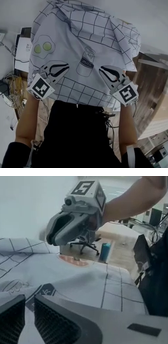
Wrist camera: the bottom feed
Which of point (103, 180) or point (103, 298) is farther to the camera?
point (103, 180)

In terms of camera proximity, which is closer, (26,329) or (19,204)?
(26,329)

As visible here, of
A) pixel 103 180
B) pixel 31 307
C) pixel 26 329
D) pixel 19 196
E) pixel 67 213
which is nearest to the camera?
pixel 26 329

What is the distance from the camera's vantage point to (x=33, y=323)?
0.172 m

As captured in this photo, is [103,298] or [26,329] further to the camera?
[103,298]

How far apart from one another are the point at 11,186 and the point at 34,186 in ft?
1.045

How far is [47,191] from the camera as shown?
3.025 feet

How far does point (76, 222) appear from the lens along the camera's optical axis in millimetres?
222

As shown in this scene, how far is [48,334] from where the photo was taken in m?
0.091

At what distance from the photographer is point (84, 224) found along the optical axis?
240 millimetres

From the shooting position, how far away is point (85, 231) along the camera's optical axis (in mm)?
281

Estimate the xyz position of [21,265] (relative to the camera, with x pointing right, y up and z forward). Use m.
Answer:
(-0.205, -0.024, 0.316)

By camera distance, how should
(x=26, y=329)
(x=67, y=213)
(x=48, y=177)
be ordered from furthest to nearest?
(x=48, y=177), (x=67, y=213), (x=26, y=329)

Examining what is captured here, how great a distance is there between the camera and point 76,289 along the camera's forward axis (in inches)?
11.60

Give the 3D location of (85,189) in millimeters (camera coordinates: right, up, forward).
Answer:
(17, 163, 229)

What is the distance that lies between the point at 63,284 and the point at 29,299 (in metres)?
0.100

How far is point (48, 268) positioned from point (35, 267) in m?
0.045

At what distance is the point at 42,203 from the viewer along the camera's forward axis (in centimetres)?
86.3

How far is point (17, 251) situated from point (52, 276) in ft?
0.568

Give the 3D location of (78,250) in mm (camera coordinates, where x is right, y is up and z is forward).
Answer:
(-112, 211, 2484)

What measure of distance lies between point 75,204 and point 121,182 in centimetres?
650.9

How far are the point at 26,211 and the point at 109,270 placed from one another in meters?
0.633

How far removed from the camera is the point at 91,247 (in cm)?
265.1
